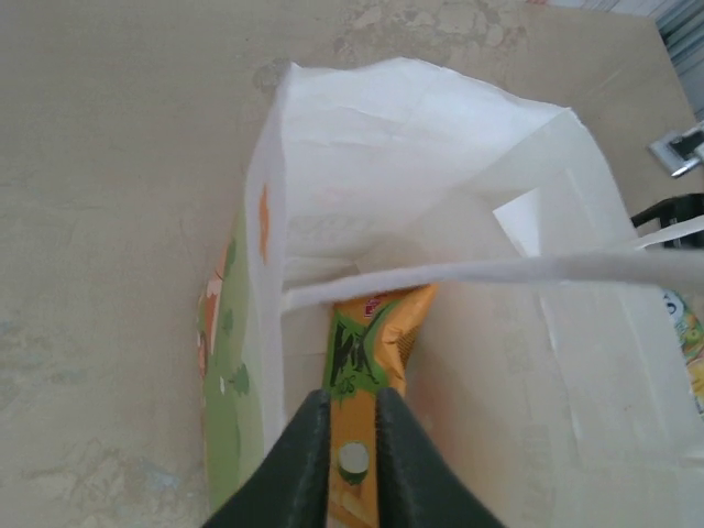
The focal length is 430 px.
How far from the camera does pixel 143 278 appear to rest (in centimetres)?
34.3

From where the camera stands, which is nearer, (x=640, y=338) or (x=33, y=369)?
(x=640, y=338)

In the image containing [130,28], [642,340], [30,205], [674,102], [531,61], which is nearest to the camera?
[642,340]

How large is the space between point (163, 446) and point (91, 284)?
0.135 metres

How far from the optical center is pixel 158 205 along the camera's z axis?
1.191 feet

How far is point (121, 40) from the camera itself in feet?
1.294

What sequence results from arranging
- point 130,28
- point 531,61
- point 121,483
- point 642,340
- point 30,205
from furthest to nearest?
point 531,61 > point 130,28 > point 30,205 > point 121,483 > point 642,340

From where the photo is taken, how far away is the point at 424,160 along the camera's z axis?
0.198 m

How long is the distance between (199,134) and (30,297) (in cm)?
19.1

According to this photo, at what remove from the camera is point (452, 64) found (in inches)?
20.43

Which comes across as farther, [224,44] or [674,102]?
[674,102]

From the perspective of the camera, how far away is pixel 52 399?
0.302m

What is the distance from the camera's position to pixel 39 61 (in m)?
0.366

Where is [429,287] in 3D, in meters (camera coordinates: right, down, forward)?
(0.048, 0.016, 0.252)

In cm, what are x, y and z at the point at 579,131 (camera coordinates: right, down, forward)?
(9.6, -5.4, 17.6)

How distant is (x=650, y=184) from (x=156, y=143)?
0.606 meters

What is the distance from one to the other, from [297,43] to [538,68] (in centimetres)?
32.6

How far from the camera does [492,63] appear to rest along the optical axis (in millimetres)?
539

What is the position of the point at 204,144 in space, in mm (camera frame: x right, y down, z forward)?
(-131, -107, 391)

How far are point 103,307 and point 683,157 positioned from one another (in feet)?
2.419

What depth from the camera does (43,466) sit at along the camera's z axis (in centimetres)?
29.0

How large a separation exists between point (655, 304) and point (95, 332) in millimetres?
350

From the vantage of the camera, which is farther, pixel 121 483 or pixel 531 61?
pixel 531 61
